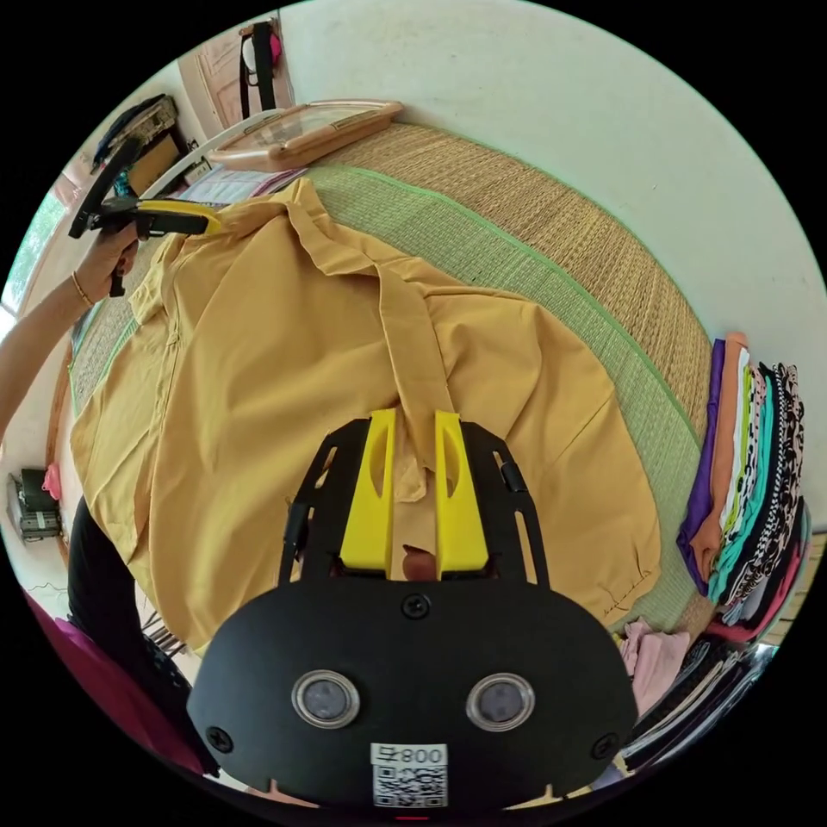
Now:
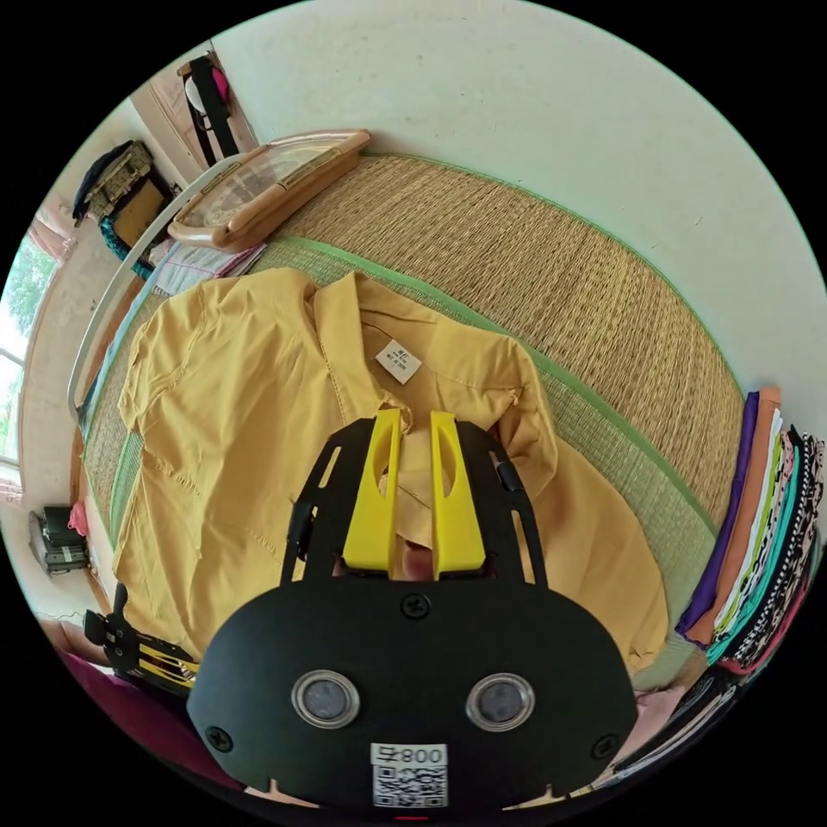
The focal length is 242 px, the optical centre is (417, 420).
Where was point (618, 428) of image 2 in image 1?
[591, 306]
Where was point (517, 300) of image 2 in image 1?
[508, 215]
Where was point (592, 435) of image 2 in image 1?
[567, 305]
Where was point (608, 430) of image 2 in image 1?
[582, 304]
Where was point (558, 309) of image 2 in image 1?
[539, 226]
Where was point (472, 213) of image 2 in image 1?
[478, 166]
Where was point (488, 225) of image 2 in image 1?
[489, 173]
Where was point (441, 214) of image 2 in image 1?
[454, 164]
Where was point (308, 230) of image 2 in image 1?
[347, 161]
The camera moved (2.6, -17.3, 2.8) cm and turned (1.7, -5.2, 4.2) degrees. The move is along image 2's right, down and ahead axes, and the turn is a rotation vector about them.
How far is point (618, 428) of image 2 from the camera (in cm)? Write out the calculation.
Match in image 1: (591, 306)
Lens distortion: too large to triangulate
Depth ≈ 21.0 cm
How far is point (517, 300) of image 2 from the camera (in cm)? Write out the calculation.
Match in image 1: (508, 215)
Lens distortion: too large to triangulate
Depth ≈ 23.9 cm
